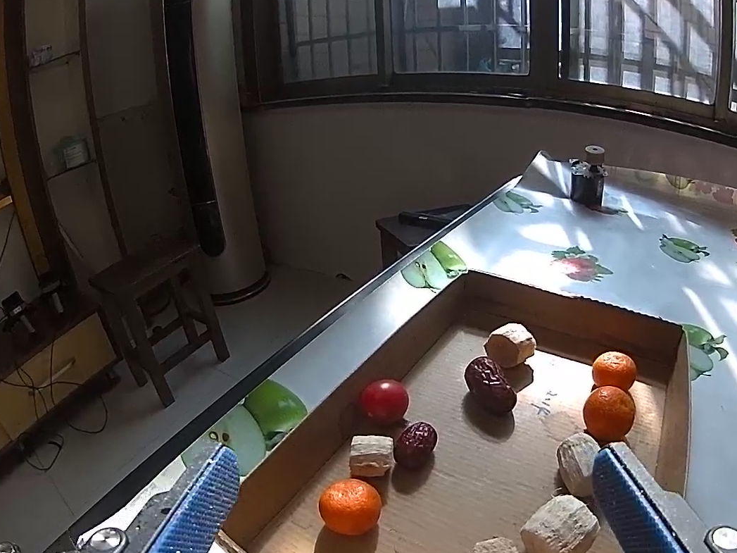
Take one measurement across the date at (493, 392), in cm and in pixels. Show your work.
Physical size ≈ 4.2 cm
Endpoints: (473, 360), (506, 413)
Apparent size = √((506 − 473)² + (413 − 360)²) = 62 px
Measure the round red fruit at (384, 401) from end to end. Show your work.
Physical size ≈ 3.1 cm
Endpoints: (360, 401), (409, 401)
Apparent size = 409 − 360 = 49 px
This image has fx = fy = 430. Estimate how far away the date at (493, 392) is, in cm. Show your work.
Distance = focal length × physical size ÷ apparent size = 430 × 4.2 ÷ 62 = 29.1 cm
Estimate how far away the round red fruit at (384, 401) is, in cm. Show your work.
Distance = focal length × physical size ÷ apparent size = 430 × 3.1 ÷ 49 = 27.2 cm
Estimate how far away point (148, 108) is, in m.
1.382
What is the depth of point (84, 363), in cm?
123.0
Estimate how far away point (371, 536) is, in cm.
21.1
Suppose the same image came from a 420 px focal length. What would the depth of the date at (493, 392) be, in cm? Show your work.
Distance = focal length × physical size ÷ apparent size = 420 × 4.2 ÷ 62 = 28.5 cm
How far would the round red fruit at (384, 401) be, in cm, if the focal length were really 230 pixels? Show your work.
Distance = focal length × physical size ÷ apparent size = 230 × 3.1 ÷ 49 = 14.6 cm
